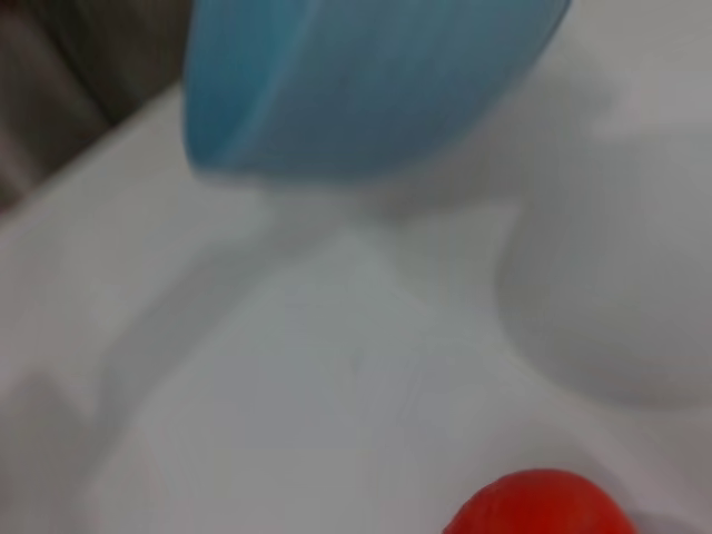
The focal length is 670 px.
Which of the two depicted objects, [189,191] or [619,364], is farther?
[189,191]

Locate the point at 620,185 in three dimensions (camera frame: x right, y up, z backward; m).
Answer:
(0.129, 0.042, -0.342)

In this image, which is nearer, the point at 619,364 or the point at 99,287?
the point at 619,364

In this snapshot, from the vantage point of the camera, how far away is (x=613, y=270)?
0.313 m

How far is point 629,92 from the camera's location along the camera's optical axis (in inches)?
14.97

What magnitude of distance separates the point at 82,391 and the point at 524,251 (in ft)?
0.921

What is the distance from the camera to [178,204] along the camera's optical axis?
1.656 ft

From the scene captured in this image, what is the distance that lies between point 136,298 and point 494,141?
256 mm

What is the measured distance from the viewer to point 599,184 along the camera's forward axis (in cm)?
34.9

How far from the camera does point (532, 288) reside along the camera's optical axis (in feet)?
1.068

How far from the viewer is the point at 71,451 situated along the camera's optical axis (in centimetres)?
39.4

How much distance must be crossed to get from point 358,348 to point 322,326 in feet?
0.100

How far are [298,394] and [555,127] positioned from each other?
0.685 feet

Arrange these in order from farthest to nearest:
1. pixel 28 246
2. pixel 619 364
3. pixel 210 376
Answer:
1. pixel 28 246
2. pixel 210 376
3. pixel 619 364

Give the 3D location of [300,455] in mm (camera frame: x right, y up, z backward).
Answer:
(-30, -89, -322)

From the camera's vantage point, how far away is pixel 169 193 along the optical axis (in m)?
0.519

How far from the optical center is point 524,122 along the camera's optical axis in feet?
1.318

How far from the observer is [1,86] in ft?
2.484

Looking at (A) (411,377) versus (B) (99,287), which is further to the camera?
(B) (99,287)

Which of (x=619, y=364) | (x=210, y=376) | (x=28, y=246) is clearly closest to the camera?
(x=619, y=364)

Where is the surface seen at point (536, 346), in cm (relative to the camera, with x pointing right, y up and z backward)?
(7.8, -3.5, -30.5)

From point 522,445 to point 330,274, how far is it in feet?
0.511

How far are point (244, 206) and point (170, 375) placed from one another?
0.131 meters
